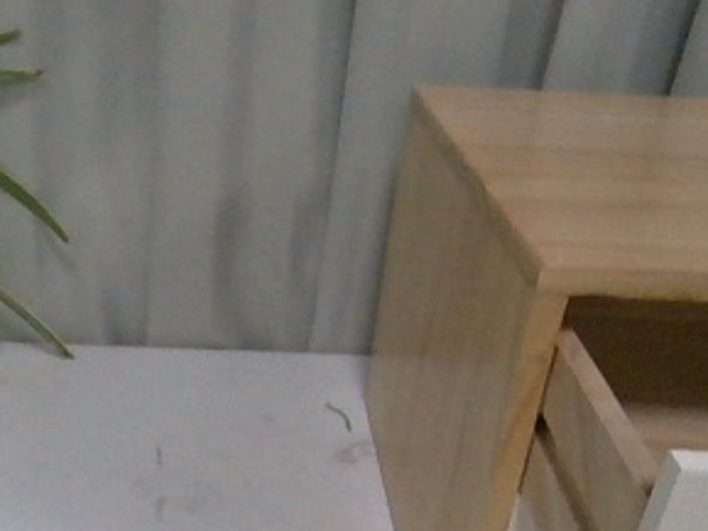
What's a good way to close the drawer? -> Push gently and evenly on its front until it slides all the way in.
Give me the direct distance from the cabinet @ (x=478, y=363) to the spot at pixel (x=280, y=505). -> My estimate is 197 mm.
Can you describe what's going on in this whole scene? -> A light wooden piece of furniture with an open drawer stands on a white surface in front of a pale grey curtain. Thin green leaves reach in from the left edge, and a small green bit lies on the white surface.
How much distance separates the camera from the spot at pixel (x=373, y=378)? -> Its depth is about 633 mm.
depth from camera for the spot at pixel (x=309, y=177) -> The depth is 659 mm.
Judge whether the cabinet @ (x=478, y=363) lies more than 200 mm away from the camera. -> yep
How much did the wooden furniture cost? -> The photo can't tell me that.
